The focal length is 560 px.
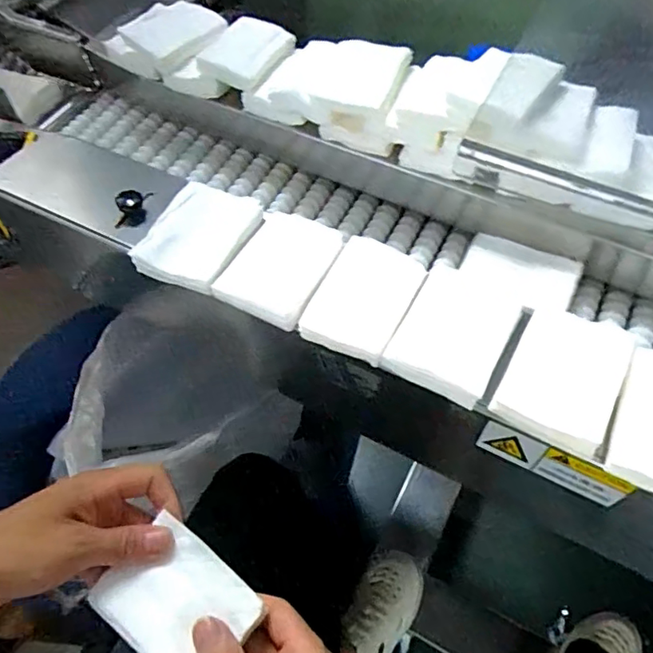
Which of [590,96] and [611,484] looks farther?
[590,96]

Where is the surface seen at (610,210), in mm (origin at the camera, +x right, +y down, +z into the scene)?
(246, -101, 483)

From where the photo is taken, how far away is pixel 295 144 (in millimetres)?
601

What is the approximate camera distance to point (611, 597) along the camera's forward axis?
3.498 ft

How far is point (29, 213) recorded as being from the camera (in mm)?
542

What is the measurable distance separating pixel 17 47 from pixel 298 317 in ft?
2.065

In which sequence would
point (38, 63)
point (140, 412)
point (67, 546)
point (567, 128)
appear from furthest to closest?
point (140, 412)
point (38, 63)
point (567, 128)
point (67, 546)

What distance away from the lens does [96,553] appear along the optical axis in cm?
36.2

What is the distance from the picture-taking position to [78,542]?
1.176ft

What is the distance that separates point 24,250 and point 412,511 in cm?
85.5

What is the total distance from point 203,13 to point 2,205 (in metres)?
0.302

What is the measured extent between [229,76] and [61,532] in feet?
1.481

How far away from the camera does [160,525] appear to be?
0.394 metres

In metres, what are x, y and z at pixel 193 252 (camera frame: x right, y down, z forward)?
(-0.106, -0.059, 0.441)

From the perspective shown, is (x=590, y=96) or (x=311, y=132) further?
(x=311, y=132)

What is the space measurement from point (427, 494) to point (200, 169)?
801 millimetres

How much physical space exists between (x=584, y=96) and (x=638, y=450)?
320 millimetres

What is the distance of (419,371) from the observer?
400mm

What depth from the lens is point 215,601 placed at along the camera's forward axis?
0.373 metres

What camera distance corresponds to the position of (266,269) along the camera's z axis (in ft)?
1.455

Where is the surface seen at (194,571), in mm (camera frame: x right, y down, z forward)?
(-91, 169, 384)

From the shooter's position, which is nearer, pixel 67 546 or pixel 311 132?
pixel 67 546

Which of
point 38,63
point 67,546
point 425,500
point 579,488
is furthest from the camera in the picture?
point 425,500
